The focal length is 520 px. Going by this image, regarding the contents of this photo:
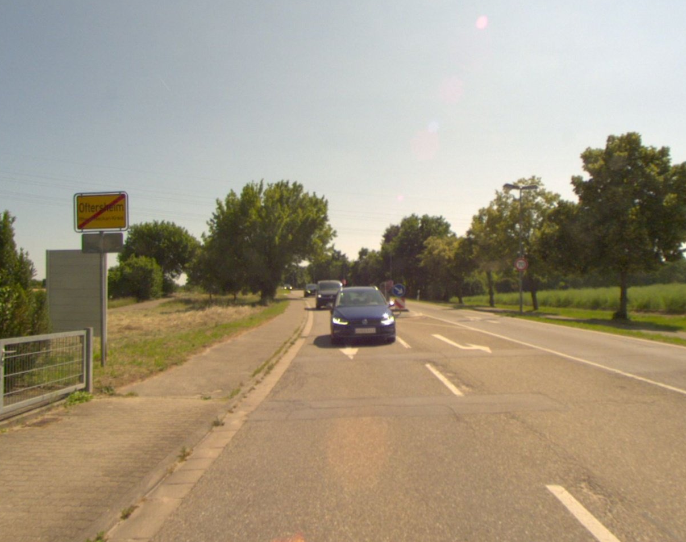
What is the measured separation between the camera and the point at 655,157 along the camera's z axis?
2435 centimetres

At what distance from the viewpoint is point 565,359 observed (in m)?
10.6

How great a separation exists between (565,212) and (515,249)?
6.05m

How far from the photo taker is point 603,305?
38.2 m

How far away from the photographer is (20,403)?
286 inches

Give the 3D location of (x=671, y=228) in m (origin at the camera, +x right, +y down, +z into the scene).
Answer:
(14.45, -1.86, 22.39)

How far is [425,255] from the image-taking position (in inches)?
2204

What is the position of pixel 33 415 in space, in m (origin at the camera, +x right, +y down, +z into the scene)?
(-3.68, 1.72, 6.22)

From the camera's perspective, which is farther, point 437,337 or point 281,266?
point 281,266

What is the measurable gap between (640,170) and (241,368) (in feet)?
70.3

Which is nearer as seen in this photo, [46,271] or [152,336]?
[46,271]

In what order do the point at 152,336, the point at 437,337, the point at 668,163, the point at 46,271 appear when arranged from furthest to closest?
the point at 668,163 → the point at 152,336 → the point at 437,337 → the point at 46,271

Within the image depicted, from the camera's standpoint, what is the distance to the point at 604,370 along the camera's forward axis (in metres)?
9.31

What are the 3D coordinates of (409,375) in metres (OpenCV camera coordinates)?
(1.24, 1.96, 9.51)

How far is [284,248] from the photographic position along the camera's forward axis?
174ft

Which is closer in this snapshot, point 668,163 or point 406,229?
point 668,163

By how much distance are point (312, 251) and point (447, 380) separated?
47.2 m

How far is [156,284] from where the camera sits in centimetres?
7322

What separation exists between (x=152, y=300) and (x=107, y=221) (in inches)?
2604

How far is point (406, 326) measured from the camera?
19.9m

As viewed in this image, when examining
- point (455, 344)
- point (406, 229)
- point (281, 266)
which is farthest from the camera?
point (406, 229)

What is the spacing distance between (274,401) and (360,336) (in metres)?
5.92

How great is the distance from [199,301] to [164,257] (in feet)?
64.6
